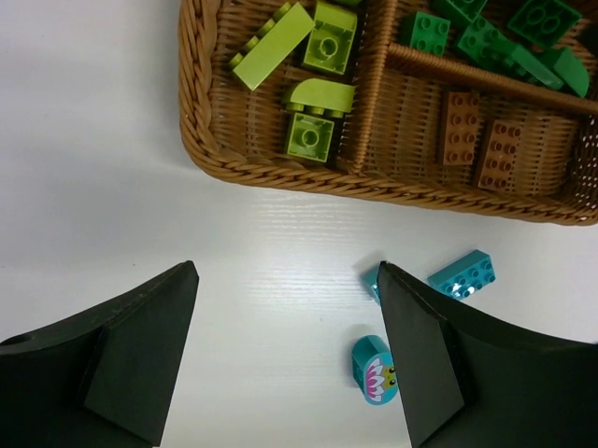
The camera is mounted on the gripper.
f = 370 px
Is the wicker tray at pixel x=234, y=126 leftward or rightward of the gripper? left
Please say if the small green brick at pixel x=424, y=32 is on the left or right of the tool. right
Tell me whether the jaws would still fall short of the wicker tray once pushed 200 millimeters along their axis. no
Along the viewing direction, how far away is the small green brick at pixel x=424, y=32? 281 millimeters
